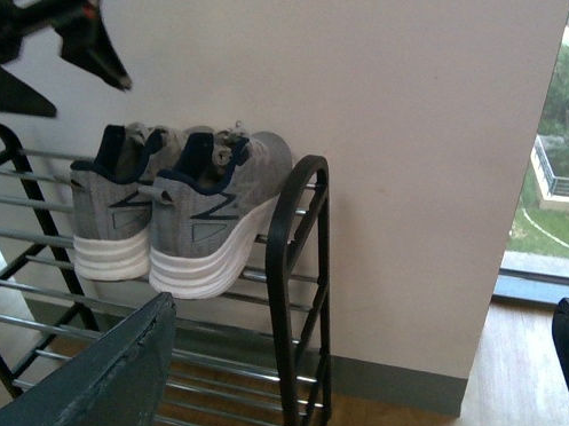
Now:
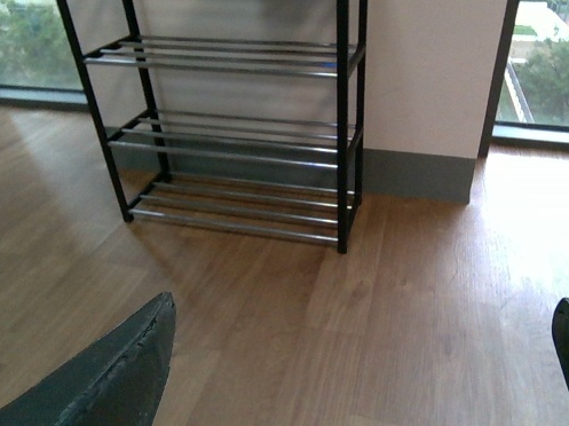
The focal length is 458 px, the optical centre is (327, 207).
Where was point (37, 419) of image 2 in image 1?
on the gripper
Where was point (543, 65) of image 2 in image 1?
hidden
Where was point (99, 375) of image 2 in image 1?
on the gripper
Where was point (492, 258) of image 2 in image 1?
hidden
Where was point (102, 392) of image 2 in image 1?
on the gripper
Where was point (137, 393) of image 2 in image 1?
on the gripper
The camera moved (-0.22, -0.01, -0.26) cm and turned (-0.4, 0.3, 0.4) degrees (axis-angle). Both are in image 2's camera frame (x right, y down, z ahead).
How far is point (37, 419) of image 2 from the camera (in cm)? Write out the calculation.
Same point in image 1: it moves with the camera, so can't triangulate
Depth ≈ 6.3 cm
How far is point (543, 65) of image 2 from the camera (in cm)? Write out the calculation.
Same point in image 1: hidden, so can't triangulate
Depth ≈ 122.2 cm
